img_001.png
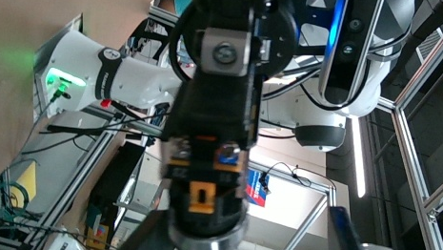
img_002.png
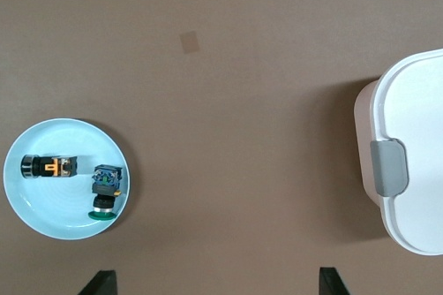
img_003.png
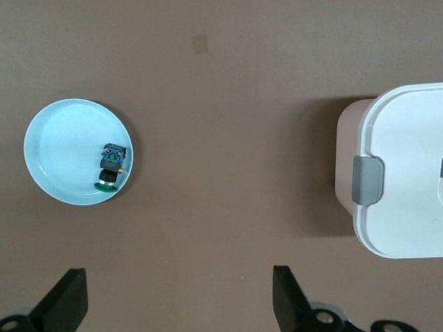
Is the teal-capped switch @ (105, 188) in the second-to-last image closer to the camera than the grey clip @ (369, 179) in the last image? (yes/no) no
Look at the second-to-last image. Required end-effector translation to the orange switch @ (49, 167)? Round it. 10 inches to the left, 0 inches up, 12 inches forward
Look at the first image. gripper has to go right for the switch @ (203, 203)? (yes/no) no
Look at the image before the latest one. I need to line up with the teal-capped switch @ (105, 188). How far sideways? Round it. 7 inches to the left
